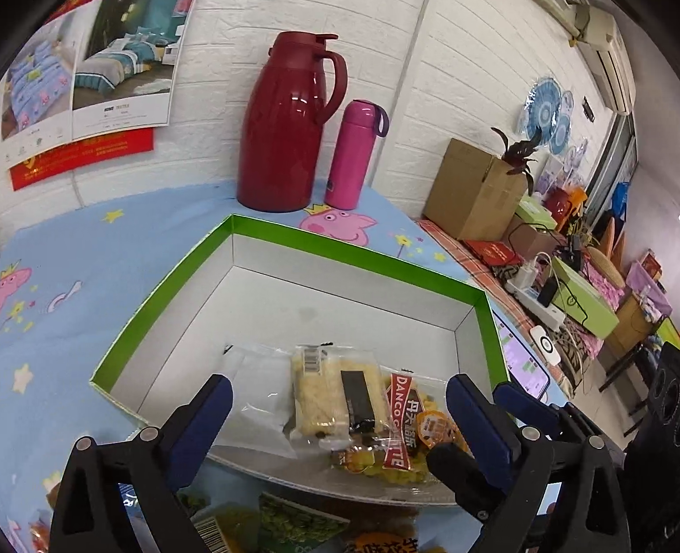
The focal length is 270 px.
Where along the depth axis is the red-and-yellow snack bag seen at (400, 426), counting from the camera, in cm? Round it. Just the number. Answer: 16
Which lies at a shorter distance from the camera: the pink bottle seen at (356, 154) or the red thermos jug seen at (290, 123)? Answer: red thermos jug
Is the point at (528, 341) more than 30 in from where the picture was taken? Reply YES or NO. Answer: NO
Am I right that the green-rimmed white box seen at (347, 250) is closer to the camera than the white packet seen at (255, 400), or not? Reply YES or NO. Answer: NO
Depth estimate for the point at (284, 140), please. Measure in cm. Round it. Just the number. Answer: 37
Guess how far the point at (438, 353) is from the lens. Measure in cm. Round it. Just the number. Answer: 27
